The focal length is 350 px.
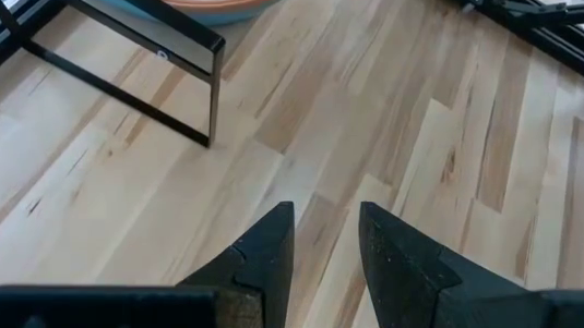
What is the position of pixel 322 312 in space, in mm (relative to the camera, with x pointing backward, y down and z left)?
(-334, 140, -29)

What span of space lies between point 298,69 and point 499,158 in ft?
0.934

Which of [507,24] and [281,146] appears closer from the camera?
[281,146]

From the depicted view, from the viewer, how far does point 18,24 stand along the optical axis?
322 millimetres

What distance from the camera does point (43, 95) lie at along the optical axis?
33.3 cm

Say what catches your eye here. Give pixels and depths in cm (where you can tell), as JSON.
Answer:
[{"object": "peach plate", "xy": [222, 0], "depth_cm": 20.4}, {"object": "shelf", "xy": [182, 45]}]

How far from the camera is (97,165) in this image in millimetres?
326

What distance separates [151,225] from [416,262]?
0.974 feet

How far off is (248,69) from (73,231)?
0.771 ft

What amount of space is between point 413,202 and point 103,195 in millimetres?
317

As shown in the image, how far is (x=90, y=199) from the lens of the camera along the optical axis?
1.035 feet

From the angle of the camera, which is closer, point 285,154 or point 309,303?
point 309,303

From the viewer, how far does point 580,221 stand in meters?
0.452

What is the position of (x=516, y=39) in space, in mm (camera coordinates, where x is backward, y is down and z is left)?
(-543, -197, -356)

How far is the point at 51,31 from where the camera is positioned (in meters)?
0.355

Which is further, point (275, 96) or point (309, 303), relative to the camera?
point (275, 96)

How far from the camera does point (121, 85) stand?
0.356 metres

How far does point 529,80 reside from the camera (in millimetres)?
519
